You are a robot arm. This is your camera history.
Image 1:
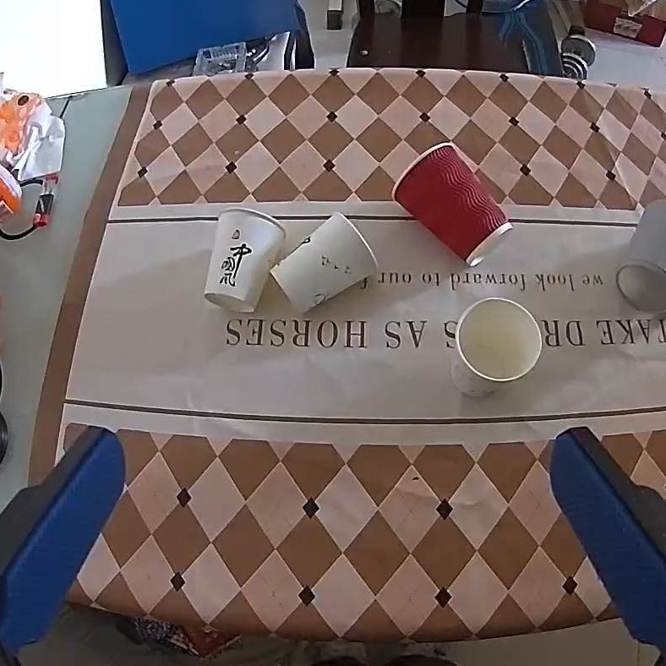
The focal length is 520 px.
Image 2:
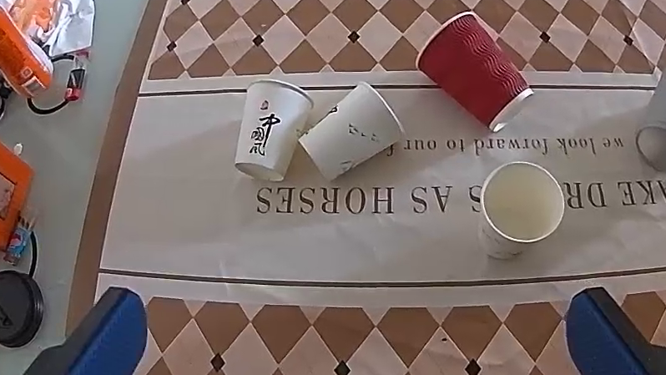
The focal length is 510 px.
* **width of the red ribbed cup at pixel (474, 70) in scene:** 80 mm
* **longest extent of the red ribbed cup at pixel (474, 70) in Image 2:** 117 mm
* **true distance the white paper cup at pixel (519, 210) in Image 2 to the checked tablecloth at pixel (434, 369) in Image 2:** 171 mm
